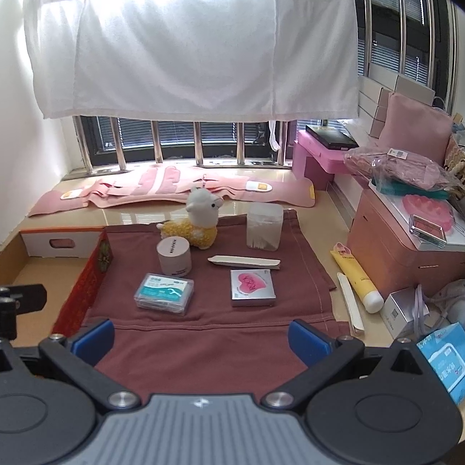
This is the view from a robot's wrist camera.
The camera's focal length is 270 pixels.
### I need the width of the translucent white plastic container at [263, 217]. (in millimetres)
63

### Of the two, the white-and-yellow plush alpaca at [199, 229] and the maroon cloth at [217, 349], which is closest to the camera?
maroon cloth

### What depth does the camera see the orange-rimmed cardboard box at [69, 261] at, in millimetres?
507

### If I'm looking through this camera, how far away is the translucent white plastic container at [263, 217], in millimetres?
463

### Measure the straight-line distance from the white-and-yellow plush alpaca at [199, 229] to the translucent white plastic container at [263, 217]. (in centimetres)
11.7

